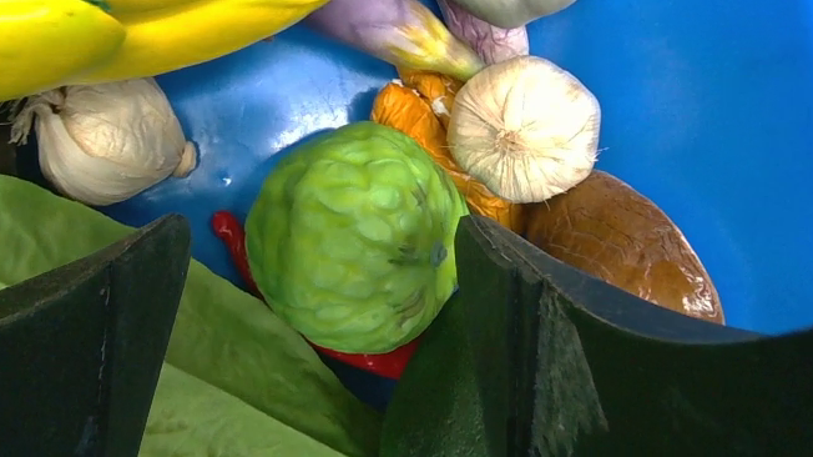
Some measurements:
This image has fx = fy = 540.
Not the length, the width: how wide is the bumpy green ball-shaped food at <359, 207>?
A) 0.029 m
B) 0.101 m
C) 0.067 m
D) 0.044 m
C
